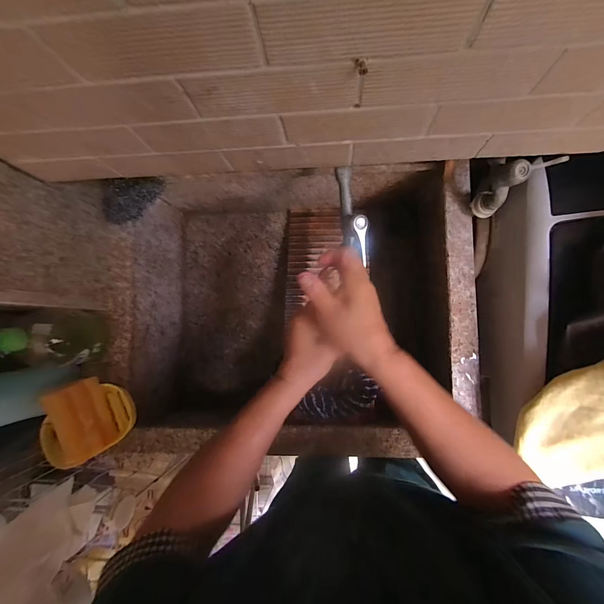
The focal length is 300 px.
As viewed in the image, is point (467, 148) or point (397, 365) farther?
point (467, 148)

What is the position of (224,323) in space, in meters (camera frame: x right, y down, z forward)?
(-0.185, 0.053, 0.723)

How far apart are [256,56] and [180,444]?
1.708 ft

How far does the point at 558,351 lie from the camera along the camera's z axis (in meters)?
0.362

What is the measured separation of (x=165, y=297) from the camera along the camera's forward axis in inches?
25.93

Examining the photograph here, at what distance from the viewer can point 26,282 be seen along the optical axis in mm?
386

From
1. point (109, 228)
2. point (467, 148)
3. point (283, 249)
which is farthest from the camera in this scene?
point (283, 249)

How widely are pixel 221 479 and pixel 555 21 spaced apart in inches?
18.57

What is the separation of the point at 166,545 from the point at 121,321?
0.351 meters

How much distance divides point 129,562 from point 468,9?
497mm

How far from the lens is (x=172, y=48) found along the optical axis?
228 mm

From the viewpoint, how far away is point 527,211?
39.9 centimetres

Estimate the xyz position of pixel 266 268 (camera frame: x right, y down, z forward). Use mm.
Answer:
(-85, -81, 733)

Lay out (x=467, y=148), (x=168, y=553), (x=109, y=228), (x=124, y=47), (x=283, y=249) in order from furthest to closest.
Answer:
(x=283, y=249) > (x=109, y=228) > (x=467, y=148) > (x=168, y=553) > (x=124, y=47)

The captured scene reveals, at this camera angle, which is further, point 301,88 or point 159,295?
point 159,295

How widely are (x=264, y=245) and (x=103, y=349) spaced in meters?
0.398

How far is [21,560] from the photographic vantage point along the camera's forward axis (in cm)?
31.9

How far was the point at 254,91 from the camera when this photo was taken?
26.4 cm

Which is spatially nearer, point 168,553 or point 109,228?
point 168,553

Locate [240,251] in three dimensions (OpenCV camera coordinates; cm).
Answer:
(-15.2, -12.4, 74.3)

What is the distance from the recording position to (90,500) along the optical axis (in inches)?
14.42

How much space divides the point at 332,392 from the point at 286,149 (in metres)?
0.349

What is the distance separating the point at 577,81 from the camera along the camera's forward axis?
251mm
